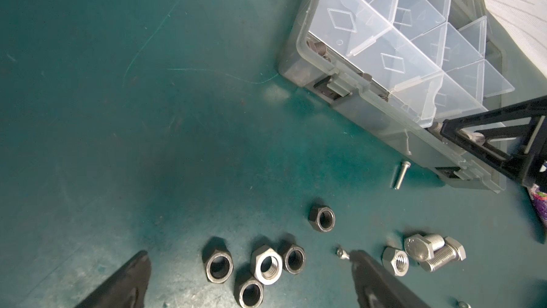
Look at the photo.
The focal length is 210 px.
<question>If a level laser beam moves upward across the image from its bottom, which of the silver nut at <264, 254> or the silver bolt at <405, 165> does it cross first?</question>
<answer>the silver nut</answer>
<question>To pan the camera from the silver bolt at <405, 165> toward the black nut at <321, 217>, which way should it not turn, left or right?</question>
<answer>right</answer>
<question>If a sonar at the camera pinged, whose echo would come back first, the silver nut at <264, 254> or the silver bolt at <405, 165>?</question>
<answer>the silver nut</answer>
<question>To find the black nut at <321, 217> in the image after spotting the silver bolt at <405, 165>, should I look left or right?</question>
<answer>left</answer>
